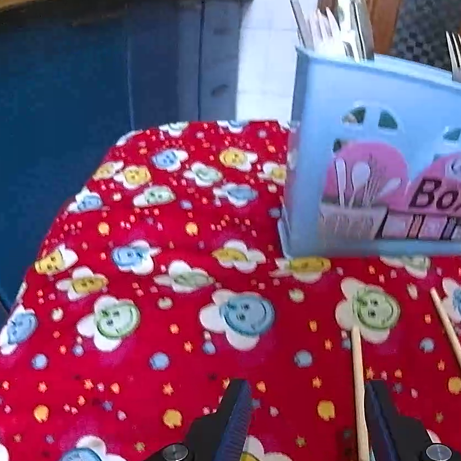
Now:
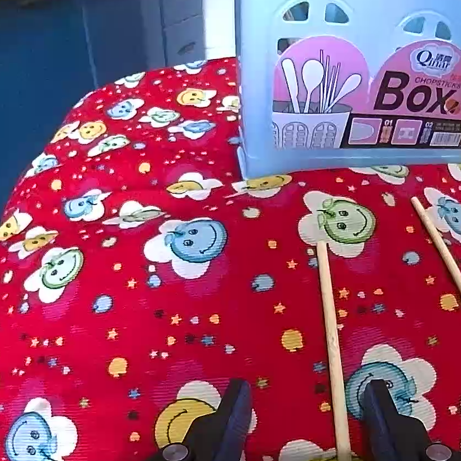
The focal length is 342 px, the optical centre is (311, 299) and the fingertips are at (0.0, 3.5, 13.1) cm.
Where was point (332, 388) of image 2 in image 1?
[358, 451]
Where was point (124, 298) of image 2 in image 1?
[180, 358]
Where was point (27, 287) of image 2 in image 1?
[81, 330]
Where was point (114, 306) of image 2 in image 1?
[171, 365]
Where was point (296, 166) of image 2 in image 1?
[334, 251]
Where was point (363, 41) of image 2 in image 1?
[407, 148]
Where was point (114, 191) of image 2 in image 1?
[162, 247]
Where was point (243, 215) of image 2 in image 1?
[289, 296]
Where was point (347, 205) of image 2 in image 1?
[378, 295]
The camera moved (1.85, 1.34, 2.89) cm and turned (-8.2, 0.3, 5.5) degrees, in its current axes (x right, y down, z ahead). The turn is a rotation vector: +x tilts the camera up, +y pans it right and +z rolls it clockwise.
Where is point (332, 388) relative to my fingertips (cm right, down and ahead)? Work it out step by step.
In image 1: (358, 451)
Lens distortion: too large to triangulate
Depth ≈ 12.5 cm
Right of the camera = (x − centre x) × depth / focal length = (332 − 311) × 12.5 / 342 = 0.8 cm
Down from the camera = (y − centre y) × depth / focal length = (388 − 299) × 12.5 / 342 = 3.3 cm
From the fingertips = (right, down, depth) − fingertips = (0.8, 3.3, 12.5) − (0.0, 3.5, 13.1) = (0.8, -0.2, -0.6) cm
Would closing now pinch that exact spot? yes
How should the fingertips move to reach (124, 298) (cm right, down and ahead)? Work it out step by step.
In image 1: (180, 358)
Lens distortion: too large to triangulate
Depth ≈ 13.6 cm
Right of the camera ≈ -8.3 cm
Down from the camera ≈ -0.1 cm
From the fingertips = (right, down, depth) − fingertips = (-8.3, -0.1, 13.6) − (0.0, 3.5, 13.1) = (-8.3, -3.6, 0.5) cm
Would closing now pinch that exact spot? no
